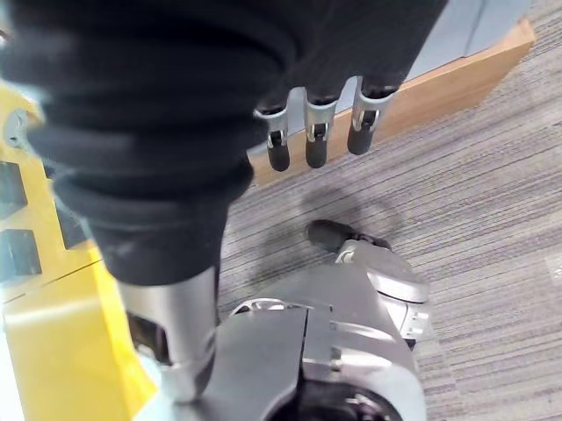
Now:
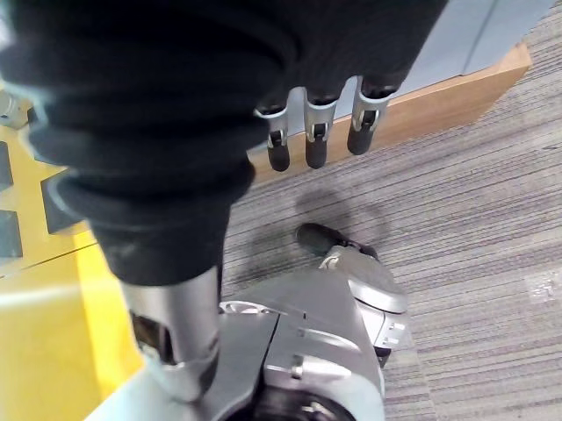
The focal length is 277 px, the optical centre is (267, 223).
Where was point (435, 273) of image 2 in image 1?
[451, 260]
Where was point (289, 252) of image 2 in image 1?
[301, 250]
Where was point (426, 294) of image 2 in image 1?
[444, 283]
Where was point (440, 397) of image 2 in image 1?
[466, 387]
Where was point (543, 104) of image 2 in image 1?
[550, 80]
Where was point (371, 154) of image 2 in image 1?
[376, 146]
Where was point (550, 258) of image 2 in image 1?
out of view
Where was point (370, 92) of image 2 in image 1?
on the gripper
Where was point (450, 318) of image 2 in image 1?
[470, 306]
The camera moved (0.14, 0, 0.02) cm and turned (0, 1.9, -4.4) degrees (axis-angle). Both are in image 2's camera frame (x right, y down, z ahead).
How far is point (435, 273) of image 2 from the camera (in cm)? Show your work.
Same point in image 1: (451, 260)
Lens distortion: small
Without the rotation = (451, 260) rotated by (0, -1.9, 4.4) degrees = (435, 273)
Parallax in x = 435 − 435 = 0 px, too small to triangulate
Depth ≈ 65.1 cm
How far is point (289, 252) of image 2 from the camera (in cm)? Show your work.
Same point in image 1: (301, 250)
Lens distortion: small
Without the rotation = (301, 250) rotated by (0, -1.9, 4.4) degrees = (290, 252)
Parallax in x = 290 − 289 = 1 px, too small to triangulate
Depth ≈ 73.8 cm
